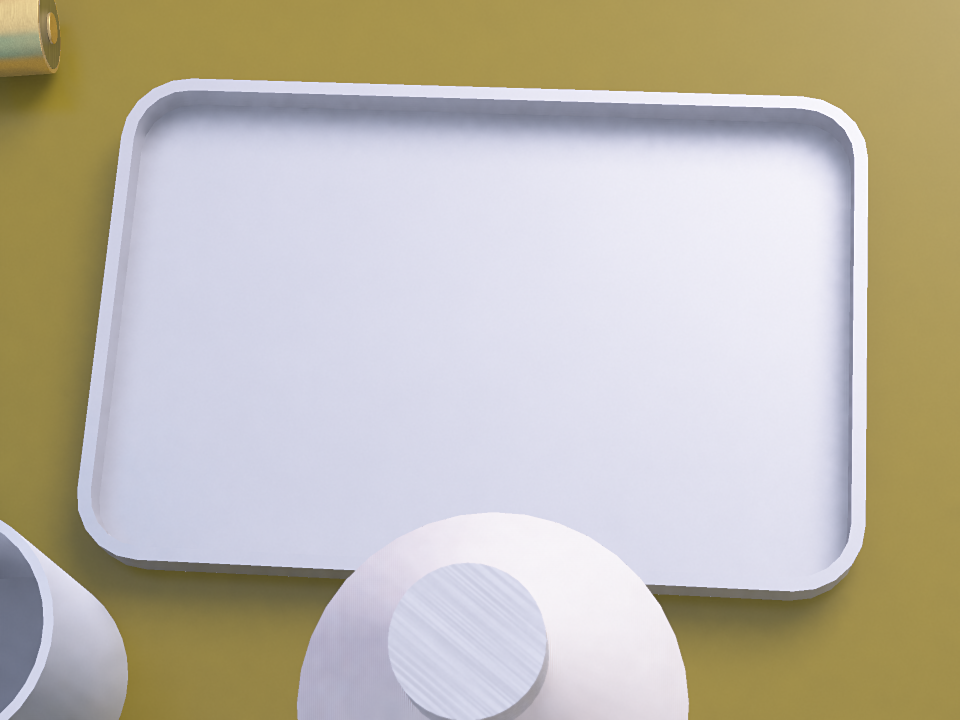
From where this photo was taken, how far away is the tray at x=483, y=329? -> ~74.0 cm
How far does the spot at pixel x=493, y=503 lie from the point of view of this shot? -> ~72.1 cm
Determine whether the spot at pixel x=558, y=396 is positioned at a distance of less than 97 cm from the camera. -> Yes
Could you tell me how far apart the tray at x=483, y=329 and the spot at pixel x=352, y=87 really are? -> ~10.1 cm
